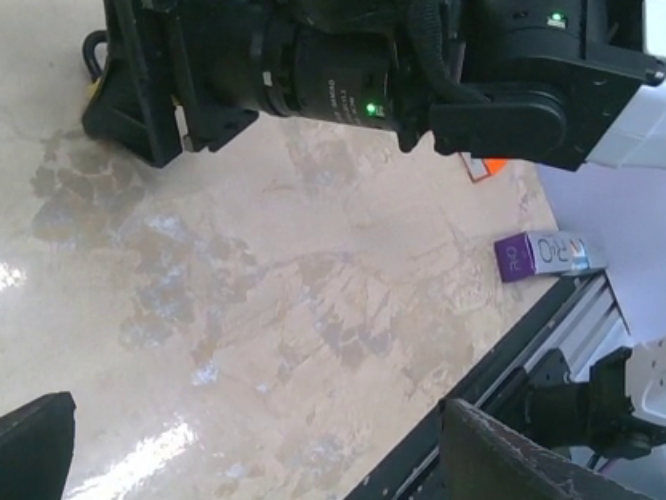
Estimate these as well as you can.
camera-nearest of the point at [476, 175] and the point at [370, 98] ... the point at [370, 98]
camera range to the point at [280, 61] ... 30 centimeters
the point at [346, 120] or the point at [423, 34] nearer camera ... the point at [423, 34]
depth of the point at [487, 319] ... 65 centimeters
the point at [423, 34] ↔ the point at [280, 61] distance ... 8 centimeters
